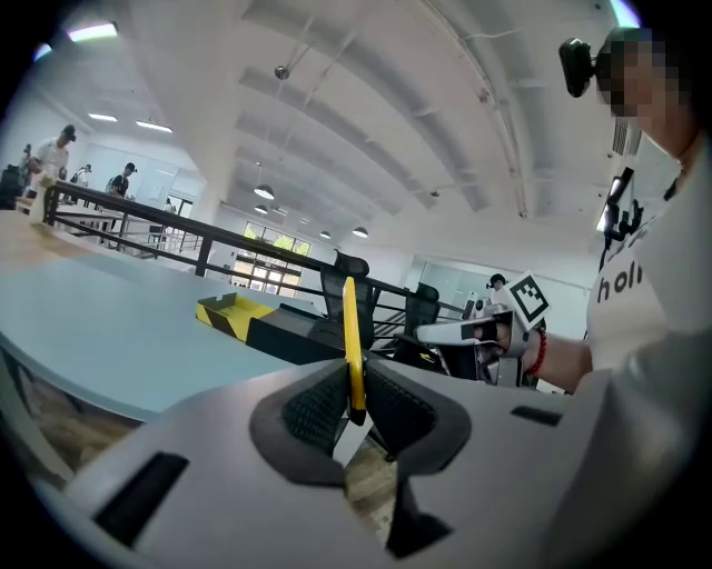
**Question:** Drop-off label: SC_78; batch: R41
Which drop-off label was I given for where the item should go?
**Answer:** The drop-off label is SC_78.

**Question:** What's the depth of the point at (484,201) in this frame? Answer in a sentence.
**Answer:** It's roughly 3.3m from the lens.

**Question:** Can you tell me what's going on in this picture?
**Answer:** A fisheye view shows a gripper holding a thin yellow object beside a pale blue table, with a person in a white top close by on the right and other people in the background of a bright white room.

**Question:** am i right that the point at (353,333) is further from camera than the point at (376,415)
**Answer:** Yes.

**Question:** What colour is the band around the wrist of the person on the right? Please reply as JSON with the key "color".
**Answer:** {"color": "red"}

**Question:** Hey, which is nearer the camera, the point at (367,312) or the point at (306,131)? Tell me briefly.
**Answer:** the point at (367,312)

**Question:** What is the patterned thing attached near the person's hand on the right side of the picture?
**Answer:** It is a white square tag with a black blocky marker pattern on it.

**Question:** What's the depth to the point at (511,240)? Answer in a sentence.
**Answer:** The point at (511,240) sits about 3.2m away.

